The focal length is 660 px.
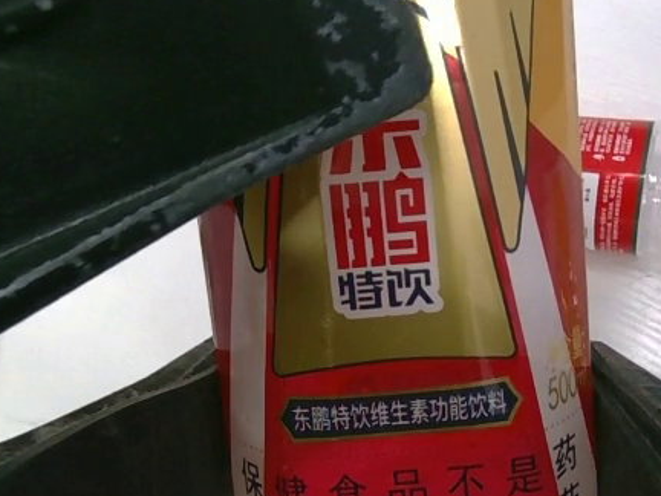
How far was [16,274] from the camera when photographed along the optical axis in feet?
0.226

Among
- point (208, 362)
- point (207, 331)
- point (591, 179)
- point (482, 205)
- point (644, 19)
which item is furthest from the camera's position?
point (207, 331)

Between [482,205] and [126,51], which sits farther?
[482,205]

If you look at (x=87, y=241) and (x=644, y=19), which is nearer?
(x=87, y=241)

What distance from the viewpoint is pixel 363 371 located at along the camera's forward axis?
95 mm

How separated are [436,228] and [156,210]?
0.038 metres

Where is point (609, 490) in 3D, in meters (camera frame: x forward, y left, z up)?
(0.107, -0.048, -0.042)

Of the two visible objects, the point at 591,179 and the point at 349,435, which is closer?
the point at 349,435

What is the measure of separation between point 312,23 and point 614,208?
23.8 cm

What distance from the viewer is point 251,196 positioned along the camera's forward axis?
9.7 centimetres

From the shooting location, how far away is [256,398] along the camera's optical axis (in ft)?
0.333

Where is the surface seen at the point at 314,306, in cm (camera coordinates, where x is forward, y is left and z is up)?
(9.5, 0.2, -0.8)

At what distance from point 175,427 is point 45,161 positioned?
46mm

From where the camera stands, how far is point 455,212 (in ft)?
0.299

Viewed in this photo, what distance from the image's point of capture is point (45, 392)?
0.471m

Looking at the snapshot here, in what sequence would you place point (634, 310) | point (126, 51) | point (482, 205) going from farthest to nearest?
point (634, 310), point (482, 205), point (126, 51)

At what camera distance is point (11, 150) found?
69 mm

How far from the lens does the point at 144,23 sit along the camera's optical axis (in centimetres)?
6.8

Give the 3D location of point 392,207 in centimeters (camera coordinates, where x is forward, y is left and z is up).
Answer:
(9.1, -0.9, 0.6)

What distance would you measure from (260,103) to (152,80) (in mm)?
11

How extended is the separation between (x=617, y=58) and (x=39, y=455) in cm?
34.7

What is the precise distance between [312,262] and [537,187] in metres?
0.035

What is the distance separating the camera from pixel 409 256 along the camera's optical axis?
92 millimetres
